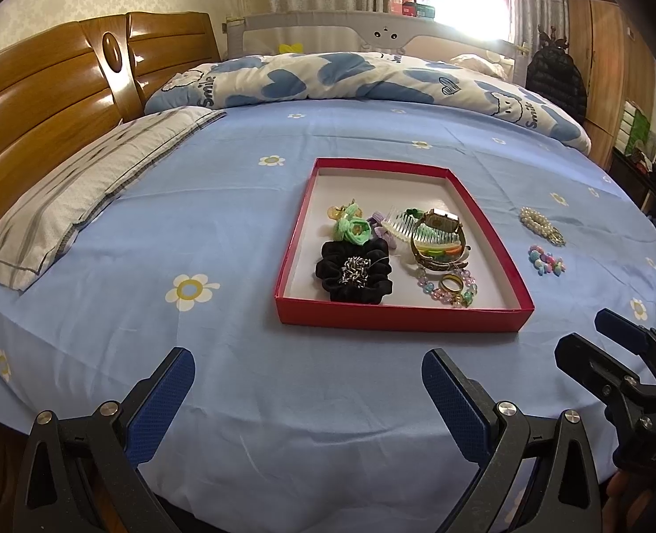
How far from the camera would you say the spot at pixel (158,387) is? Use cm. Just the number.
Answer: 7.1
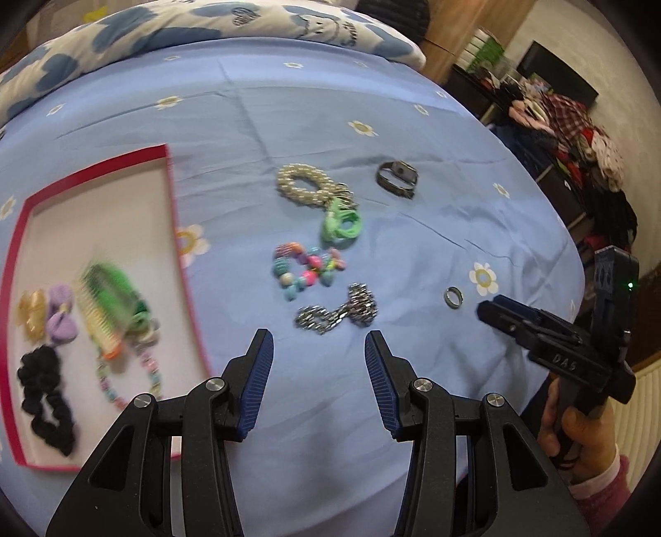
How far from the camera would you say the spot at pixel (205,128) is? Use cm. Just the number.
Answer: 27.8
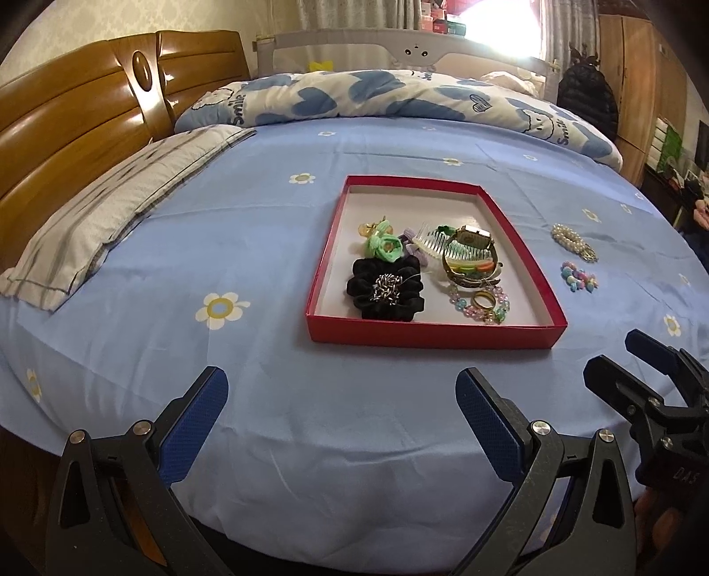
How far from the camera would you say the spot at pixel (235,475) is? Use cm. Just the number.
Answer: 13.1
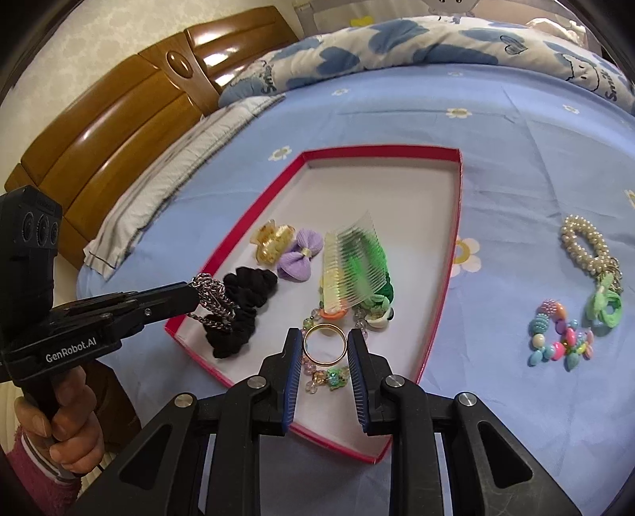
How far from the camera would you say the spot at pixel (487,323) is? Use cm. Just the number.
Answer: 13.4
